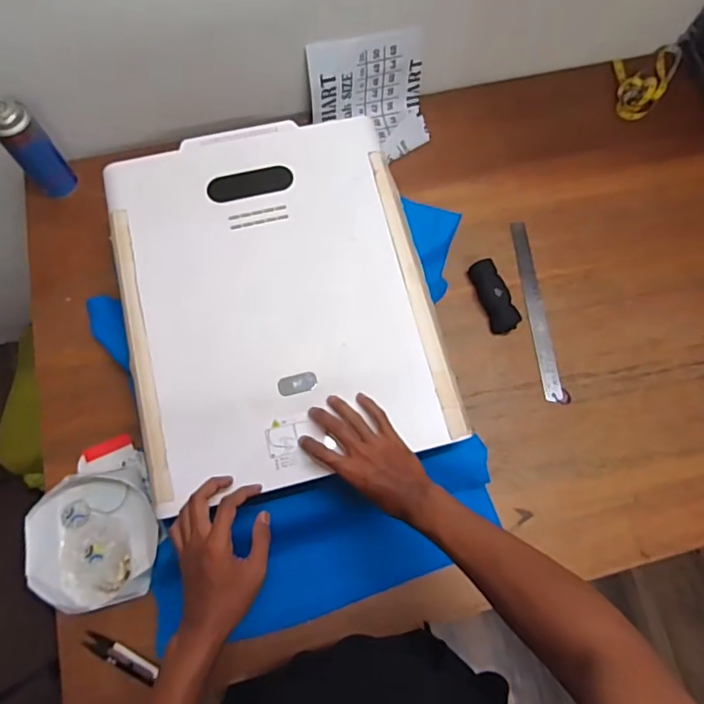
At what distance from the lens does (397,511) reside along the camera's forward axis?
597 millimetres

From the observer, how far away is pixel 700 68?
1.03 meters

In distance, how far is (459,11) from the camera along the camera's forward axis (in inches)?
38.71

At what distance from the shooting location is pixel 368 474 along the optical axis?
1.999ft

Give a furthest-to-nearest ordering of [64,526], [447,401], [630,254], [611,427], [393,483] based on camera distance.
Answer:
[630,254] → [611,427] → [64,526] → [447,401] → [393,483]

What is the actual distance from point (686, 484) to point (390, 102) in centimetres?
84.1

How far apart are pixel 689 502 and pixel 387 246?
61.7 centimetres

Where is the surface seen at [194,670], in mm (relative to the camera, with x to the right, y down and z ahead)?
(-150, 302, 499)

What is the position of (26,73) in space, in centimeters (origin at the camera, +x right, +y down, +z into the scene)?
(-50.7, -43.4, 81.8)

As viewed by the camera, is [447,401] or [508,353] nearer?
[447,401]

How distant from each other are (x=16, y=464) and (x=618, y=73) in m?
1.77

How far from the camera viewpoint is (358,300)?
711 millimetres

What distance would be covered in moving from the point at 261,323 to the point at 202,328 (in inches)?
3.12

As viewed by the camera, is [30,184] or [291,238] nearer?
[291,238]

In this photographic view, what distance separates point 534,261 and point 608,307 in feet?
0.48

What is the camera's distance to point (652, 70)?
1055 mm

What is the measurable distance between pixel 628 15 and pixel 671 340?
0.64 m

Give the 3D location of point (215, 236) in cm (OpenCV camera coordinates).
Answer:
(-19.0, -16.0, 73.0)

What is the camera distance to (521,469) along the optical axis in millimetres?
816

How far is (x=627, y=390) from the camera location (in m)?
0.86

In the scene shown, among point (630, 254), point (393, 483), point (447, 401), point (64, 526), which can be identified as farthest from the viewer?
point (630, 254)

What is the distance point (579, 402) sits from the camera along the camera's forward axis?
0.85m
